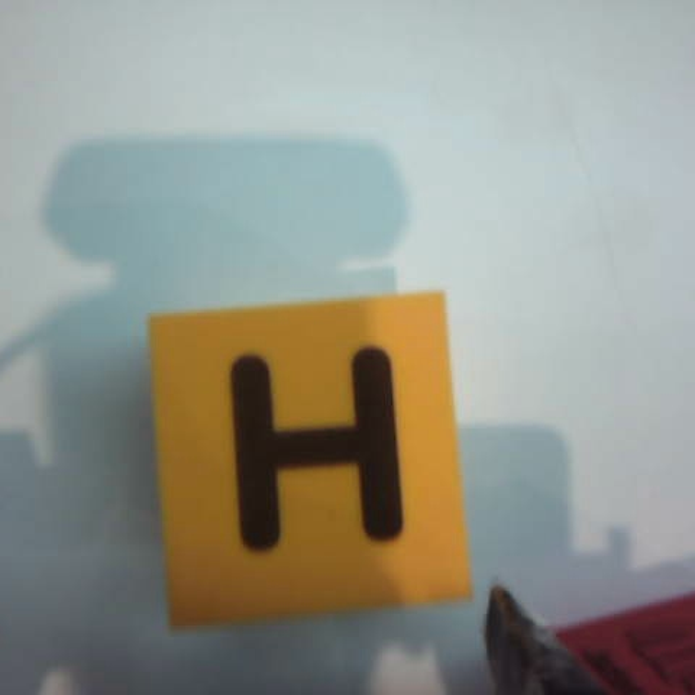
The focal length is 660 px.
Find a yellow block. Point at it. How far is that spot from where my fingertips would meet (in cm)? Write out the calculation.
Where the fingertips would meet: pixel (236, 601), depth ≈ 9.6 cm
Yellow block: pixel (275, 535), depth ≈ 10.6 cm
Forward = object depth - fingertip depth = 10.6 - 9.6 = 1.0 cm
Right of the fingertips ≈ 0.5 cm
Down from the fingertips ≈ -0.7 cm
Distance = √(forward² + right² + down²) = √(1.0² + 0.5² + (-0.7)²) = 1.3 cm
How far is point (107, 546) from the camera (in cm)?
15.3
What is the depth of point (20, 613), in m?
0.15
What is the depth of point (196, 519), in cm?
10.5
